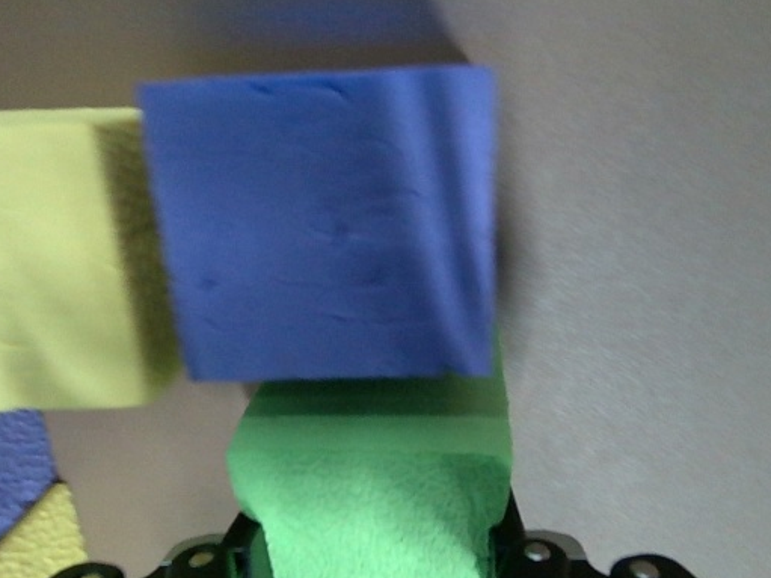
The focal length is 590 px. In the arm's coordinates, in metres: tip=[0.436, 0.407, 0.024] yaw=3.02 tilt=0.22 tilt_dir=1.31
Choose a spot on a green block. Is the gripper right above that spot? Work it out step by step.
Green block: pixel (374, 515)
Spot straight below the gripper: (384, 495)
Error right in the image ≈ 0.001 m
Error up in the image ≈ 0.023 m (measured parallel to the ground, though from here the point appears below the landing spot)
Image right, in the arm's axes = (cos(yaw), sin(yaw)) = (cos(3.02), sin(3.02)) = (-0.993, 0.121)
Image up, in the arm's axes = (-sin(yaw), cos(yaw)) = (-0.121, -0.993)
Move = error right × image right + error up × image up = 0.001 × (-0.993, 0.121) + 0.023 × (-0.121, -0.993) = (-0.004, -0.023) m
New position = tip + move = (0.436, 0.407) + (-0.004, -0.023) = (0.432, 0.384) m
Distance to move = √((-0.004)² + (-0.023)²) = 0.023 m
Lined up (within 0.02 m)? 0.023 ≥ 0.02, so no
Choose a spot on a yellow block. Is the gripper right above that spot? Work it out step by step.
Yellow block: pixel (27, 266)
Spot straight below the gripper: (384, 495)
Error right in the image ≈ -0.064 m
Error up in the image ≈ 0.078 m
Image right, in the arm's axes = (cos(yaw), sin(yaw)) = (cos(3.02), sin(3.02)) = (-0.993, 0.121)
Image up, in the arm's axes = (-sin(yaw), cos(yaw)) = (-0.121, -0.993)
Move = error right × image right + error up × image up = -0.064 × (-0.993, 0.121) + 0.078 × (-0.121, -0.993) = (0.054, -0.085) m
New position = tip + move = (0.436, 0.407) + (0.054, -0.085) = (0.490, 0.322) m
Distance to move = √(0.054² + (-0.085)²) = 0.101 m
Lined up (within 0.02 m)? 0.101 ≥ 0.02, so no
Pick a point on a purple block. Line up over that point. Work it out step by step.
Purple block: pixel (322, 230)
Spot straight below the gripper: (384, 495)
Error right in the image ≈ -0.006 m
Error up in the image ≈ 0.085 m
Image right, in the arm's axes = (cos(yaw), sin(yaw)) = (cos(3.02), sin(3.02)) = (-0.993, 0.121)
Image up, in the arm's axes = (-sin(yaw), cos(yaw)) = (-0.121, -0.993)
Move = error right × image right + error up × image up = -0.006 × (-0.993, 0.121) + 0.085 × (-0.121, -0.993) = (-0.004, -0.085) m
New position = tip + move = (0.436, 0.407) + (-0.004, -0.085) = (0.432, 0.322) m
Distance to move = √((-0.004)² + (-0.085)²) = 0.085 m
Already lined up (within 0.02 m)? 0.085 ≥ 0.02, so no
